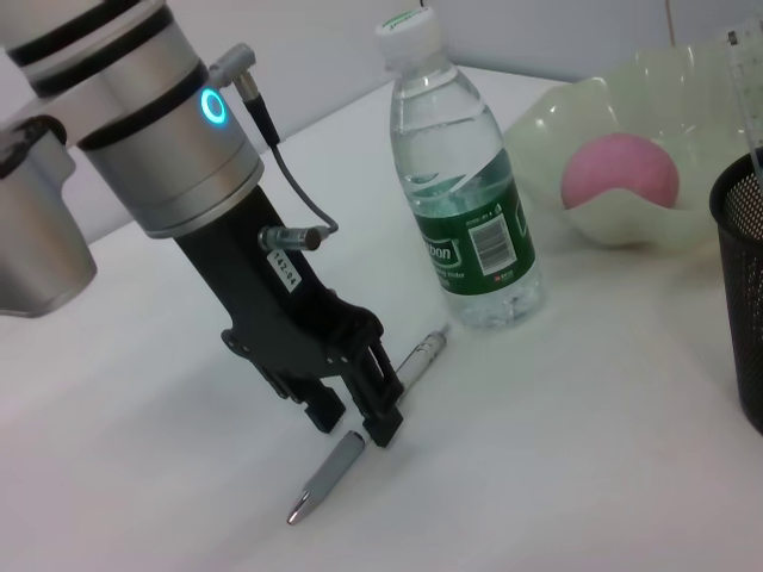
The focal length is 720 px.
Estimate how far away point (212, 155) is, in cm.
27.8
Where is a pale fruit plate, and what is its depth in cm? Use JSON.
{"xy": [560, 119], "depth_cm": 53.0}
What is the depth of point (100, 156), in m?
0.27
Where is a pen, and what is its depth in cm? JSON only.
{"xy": [333, 470], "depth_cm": 37.1}
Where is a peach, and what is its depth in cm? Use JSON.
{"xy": [620, 174], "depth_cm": 42.1}
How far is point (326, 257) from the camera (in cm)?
58.2
